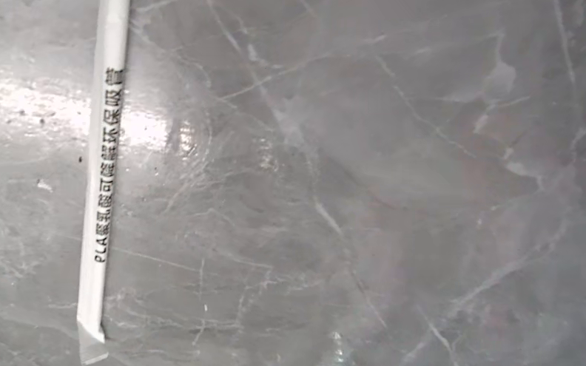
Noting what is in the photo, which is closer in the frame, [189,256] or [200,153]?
[200,153]

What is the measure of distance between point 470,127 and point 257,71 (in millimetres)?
84

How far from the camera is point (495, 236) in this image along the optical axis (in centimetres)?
24.7

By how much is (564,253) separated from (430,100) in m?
0.10

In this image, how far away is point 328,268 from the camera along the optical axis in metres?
0.24

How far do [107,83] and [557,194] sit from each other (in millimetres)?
185

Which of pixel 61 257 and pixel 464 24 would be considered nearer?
pixel 464 24

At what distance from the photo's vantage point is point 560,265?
0.868 ft

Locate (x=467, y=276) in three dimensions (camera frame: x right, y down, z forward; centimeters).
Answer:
(7.5, 4.1, 26.0)

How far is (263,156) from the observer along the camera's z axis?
0.660 ft

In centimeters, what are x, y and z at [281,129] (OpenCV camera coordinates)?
(-0.6, -1.9, 19.6)

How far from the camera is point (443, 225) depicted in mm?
239

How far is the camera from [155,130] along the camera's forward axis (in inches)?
7.28

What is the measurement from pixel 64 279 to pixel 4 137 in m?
0.08

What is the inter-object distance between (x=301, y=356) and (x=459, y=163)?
0.12 metres

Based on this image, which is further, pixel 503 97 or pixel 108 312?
pixel 108 312

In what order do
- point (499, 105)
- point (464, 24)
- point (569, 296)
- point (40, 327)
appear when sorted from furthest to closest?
point (569, 296)
point (40, 327)
point (499, 105)
point (464, 24)

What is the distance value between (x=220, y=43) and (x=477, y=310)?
0.18m

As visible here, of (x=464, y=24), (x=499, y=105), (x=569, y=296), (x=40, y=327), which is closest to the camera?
(x=464, y=24)

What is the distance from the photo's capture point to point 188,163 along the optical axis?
0.20m

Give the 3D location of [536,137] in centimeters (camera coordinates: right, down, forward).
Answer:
(8.6, -1.6, 22.1)

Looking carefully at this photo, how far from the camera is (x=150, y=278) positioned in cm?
22.8

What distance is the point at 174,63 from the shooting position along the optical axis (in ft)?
0.56
